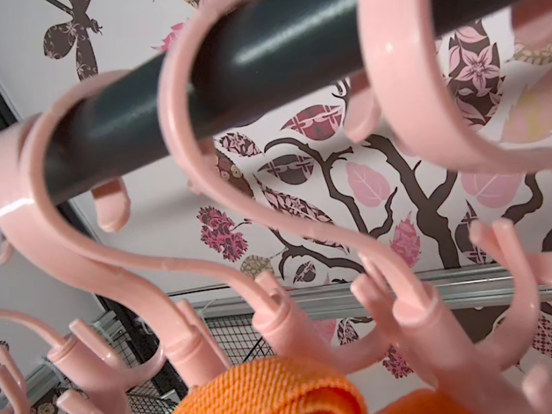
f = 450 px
(1) Find the depth of the spot at pixel 39,17.
A) 357 mm B) 664 mm C) 192 mm D) 103 mm
Solution: B) 664 mm
(2) Which object has the greater depth, the spot at pixel 271,141 or the spot at pixel 54,116?
A) the spot at pixel 54,116 B) the spot at pixel 271,141
Solution: B) the spot at pixel 271,141
(3) Find the distance between the spot at pixel 59,83 and the camera.
A) 81 mm B) 343 mm C) 704 mm D) 167 mm
Solution: C) 704 mm
(4) depth from camera for the spot at pixel 443,214
A) 469 mm B) 1032 mm C) 97 mm D) 214 mm
Solution: A) 469 mm
